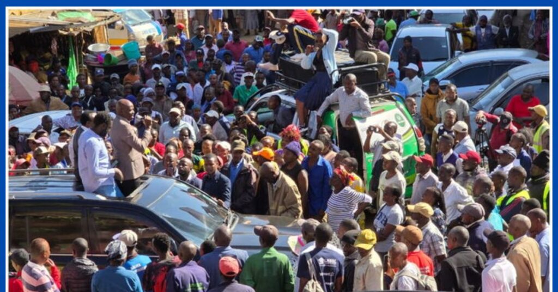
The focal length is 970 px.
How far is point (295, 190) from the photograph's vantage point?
991 cm

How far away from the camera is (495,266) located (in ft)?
24.0

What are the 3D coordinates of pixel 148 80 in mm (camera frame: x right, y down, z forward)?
(-2547, -1271, 18938)

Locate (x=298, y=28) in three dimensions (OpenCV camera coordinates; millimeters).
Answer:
(286, -1699, 13977)

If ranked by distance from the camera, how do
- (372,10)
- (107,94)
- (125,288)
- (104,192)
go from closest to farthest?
(125,288), (104,192), (107,94), (372,10)

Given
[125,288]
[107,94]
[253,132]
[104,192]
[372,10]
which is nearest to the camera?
[125,288]

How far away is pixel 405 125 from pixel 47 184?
532 centimetres

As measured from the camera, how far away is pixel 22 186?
859 cm

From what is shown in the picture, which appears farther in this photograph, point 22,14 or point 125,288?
point 22,14

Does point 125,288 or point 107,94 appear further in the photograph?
point 107,94

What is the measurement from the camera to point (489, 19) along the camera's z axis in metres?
22.8

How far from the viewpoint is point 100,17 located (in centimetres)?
2250

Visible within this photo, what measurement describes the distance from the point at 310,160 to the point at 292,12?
6259 millimetres

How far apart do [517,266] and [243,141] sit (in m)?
4.44

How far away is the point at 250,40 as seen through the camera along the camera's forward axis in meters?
25.2

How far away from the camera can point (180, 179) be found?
33.6 ft

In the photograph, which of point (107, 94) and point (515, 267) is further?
point (107, 94)

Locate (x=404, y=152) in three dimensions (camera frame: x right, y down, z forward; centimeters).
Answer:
(157, 8, 1215)

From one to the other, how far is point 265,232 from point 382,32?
14.6m

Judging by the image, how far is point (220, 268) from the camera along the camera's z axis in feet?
22.8

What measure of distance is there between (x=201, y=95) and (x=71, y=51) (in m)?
5.37

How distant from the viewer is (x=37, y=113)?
16469 mm

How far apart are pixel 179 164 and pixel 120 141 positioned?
1.71 metres
